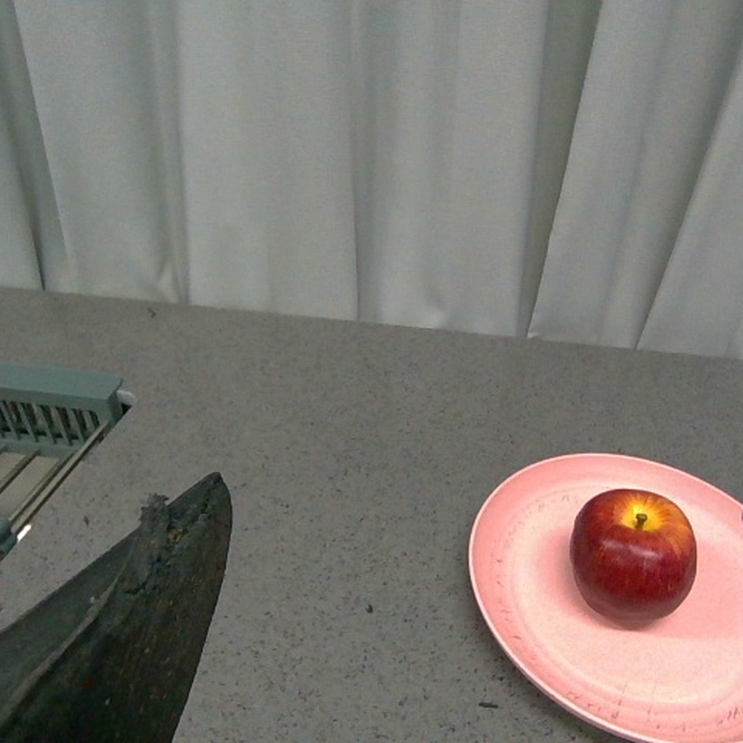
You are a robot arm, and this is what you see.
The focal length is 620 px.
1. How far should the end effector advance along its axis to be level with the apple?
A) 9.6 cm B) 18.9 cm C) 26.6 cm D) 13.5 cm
B
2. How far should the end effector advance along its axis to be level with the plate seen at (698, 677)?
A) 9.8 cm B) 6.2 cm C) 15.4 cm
C
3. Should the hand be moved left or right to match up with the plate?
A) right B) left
A
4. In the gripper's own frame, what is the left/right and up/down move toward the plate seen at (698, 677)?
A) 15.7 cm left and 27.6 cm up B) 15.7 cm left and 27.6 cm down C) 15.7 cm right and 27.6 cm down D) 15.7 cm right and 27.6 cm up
C
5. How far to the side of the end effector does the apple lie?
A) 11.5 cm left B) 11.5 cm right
B
